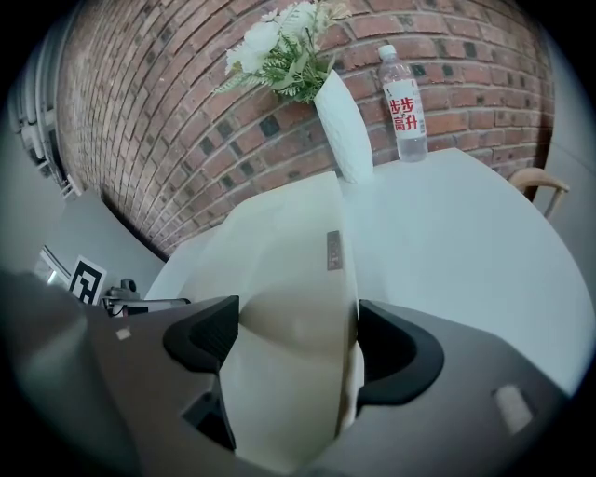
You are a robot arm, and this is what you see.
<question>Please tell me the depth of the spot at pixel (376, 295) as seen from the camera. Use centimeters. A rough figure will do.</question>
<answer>I'd say 14 cm.</answer>
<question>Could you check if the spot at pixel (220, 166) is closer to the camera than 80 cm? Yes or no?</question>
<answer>Yes.</answer>
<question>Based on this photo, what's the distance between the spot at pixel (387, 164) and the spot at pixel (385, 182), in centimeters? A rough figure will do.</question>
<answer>7 cm or so.</answer>
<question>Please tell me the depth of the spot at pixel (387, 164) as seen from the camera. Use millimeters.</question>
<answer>262 mm or so.</answer>
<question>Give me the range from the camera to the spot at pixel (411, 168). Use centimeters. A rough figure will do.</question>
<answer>Approximately 22 cm.</answer>
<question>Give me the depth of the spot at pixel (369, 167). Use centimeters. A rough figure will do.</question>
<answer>It's about 24 cm away.</answer>
